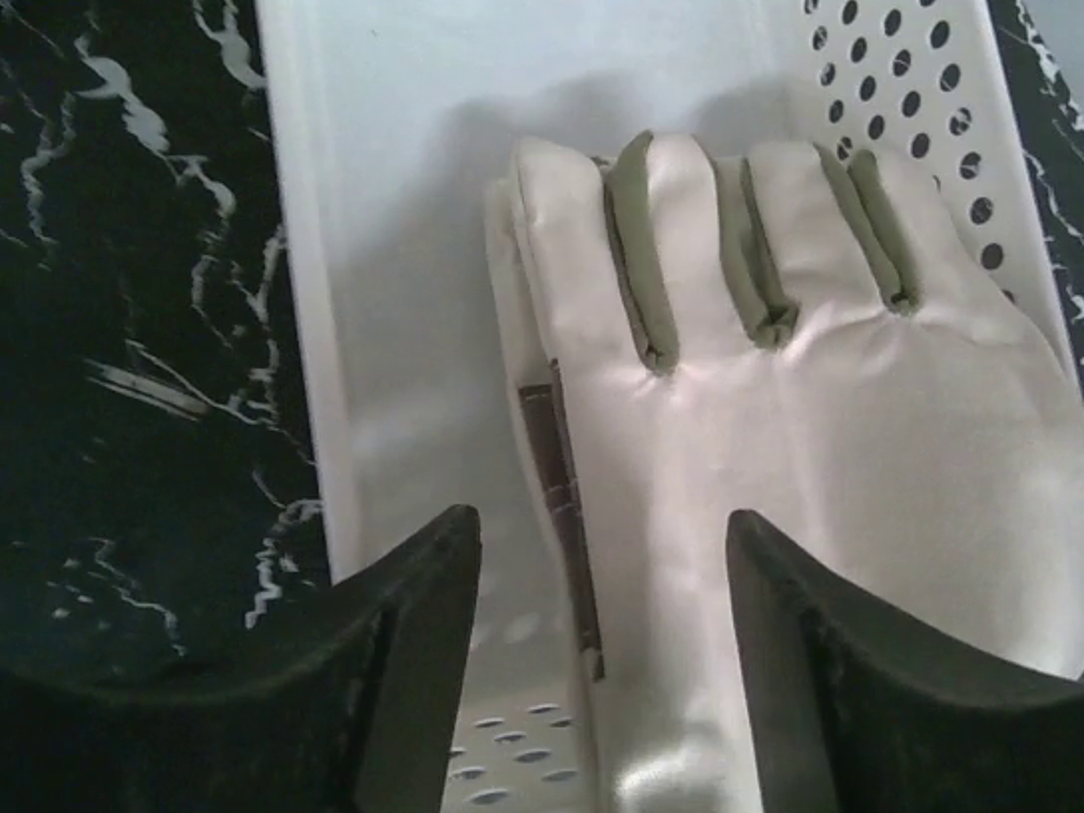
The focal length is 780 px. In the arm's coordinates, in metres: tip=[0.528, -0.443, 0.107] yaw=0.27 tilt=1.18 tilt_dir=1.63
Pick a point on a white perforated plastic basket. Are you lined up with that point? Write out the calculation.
White perforated plastic basket: at (383, 142)
Spot straight below the gripper: (585, 530)
Gap right in the picture ~ -0.037 m
Gap up in the picture ~ 0.119 m
Picture right, in the arm's axes = (cos(yaw), sin(yaw)) = (cos(0.27), sin(0.27)) = (0.964, 0.267)
Picture up, in the arm's axes = (-sin(yaw), cos(yaw)) = (-0.267, 0.964)
Move = gap right * picture right + gap up * picture up = -0.037 * (0.964, 0.267) + 0.119 * (-0.267, 0.964) = (-0.067, 0.105) m
Target = tip + move = (0.528, -0.443) + (-0.067, 0.105) = (0.461, -0.338) m
Distance to move = sqrt((-0.067)**2 + 0.105**2) = 0.125 m
Lined up (within 0.02 m)? 0.125 >= 0.02, so no
